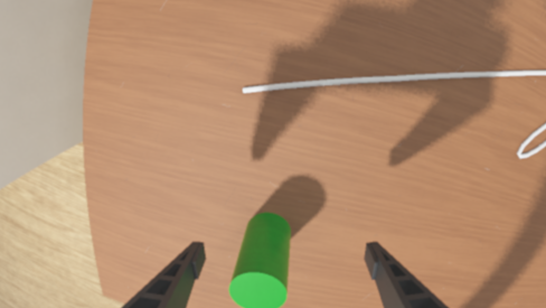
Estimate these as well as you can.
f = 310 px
(1) Tell me whether the spot at pixel column 38, row 129 is closer to the camera than the cylinder at column 262, row 264. Reply YES or NO.
Solution: NO
(2) At what distance from the camera does the spot at pixel column 308, row 283 appear, in centimeters? Leave out the unit.
Solution: 26.2
(3) Can you tell how far the spot at pixel column 121, row 143 is from the camera, in centimeters? Leave out the unit.
Solution: 23.0
(4) Tell me the distance between the camera and the spot at pixel column 446, row 67. In centimeters, please. Leave out the unit.
Solution: 18.8
(5) What's the z-distance of the spot at pixel column 331, row 22 from the camera, in centimeters? Leave out the unit.
Solution: 18.7
(6) The spot at pixel column 238, row 78 is how far from the camera, in centimeters? Leave out the unit.
Solution: 20.5
(7) Camera distance of the spot at pixel column 450, row 168, in centimeters? Leave out the unit.
Solution: 21.3
